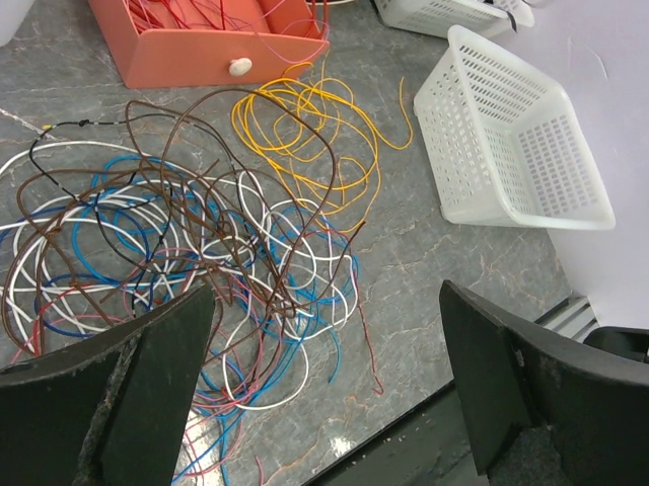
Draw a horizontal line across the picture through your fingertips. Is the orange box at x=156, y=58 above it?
Yes
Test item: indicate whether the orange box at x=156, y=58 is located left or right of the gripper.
Left
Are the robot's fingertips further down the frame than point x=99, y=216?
Yes
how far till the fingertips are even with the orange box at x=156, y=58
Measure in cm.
21.8 cm
